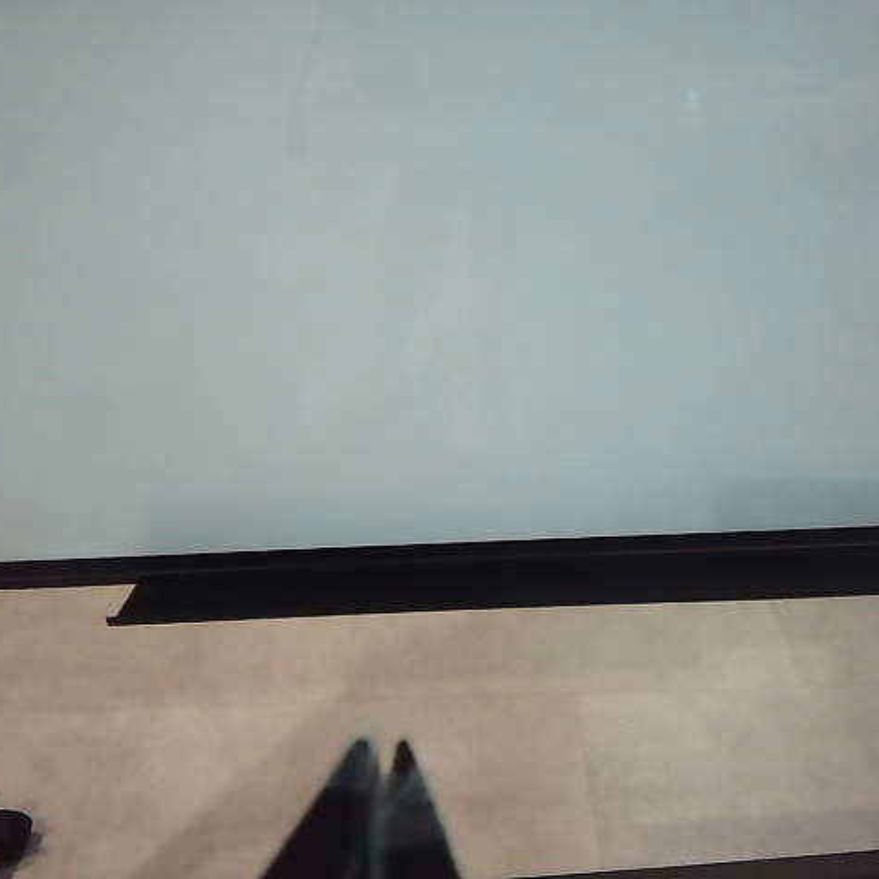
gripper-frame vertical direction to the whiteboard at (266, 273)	Down
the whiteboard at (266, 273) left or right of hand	Left
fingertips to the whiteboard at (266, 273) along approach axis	10.4 in
